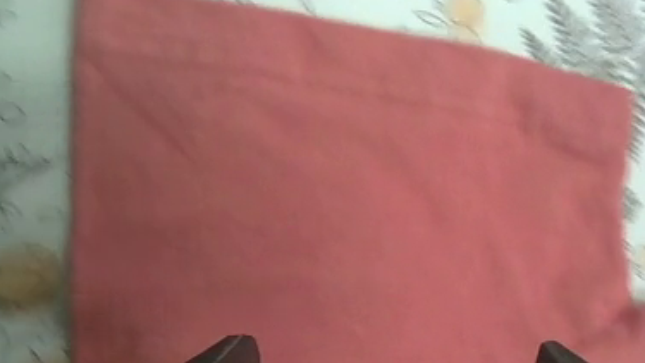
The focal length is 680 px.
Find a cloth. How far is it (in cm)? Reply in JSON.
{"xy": [382, 205], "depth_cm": 23.3}
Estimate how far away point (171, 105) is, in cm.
20.6
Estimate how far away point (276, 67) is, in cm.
21.5
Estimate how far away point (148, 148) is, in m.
0.206
